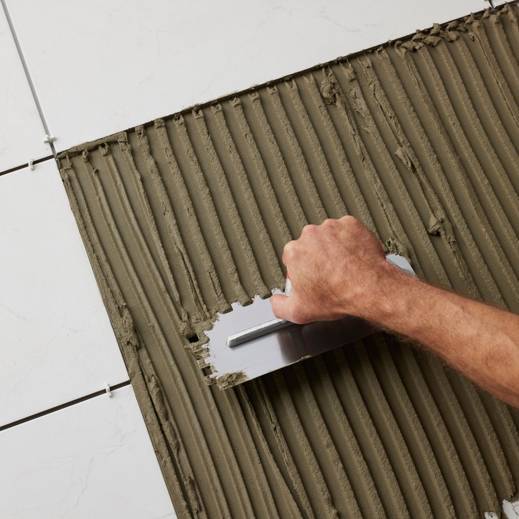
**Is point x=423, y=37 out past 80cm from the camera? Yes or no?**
Yes.

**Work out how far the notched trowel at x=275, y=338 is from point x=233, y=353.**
Approx. 5.4cm.

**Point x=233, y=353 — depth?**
Approx. 95.5cm.

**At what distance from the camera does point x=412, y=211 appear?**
Approx. 102.8cm.

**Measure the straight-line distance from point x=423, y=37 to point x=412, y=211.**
Approx. 25.7cm.

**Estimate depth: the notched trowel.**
Approx. 96.1cm.

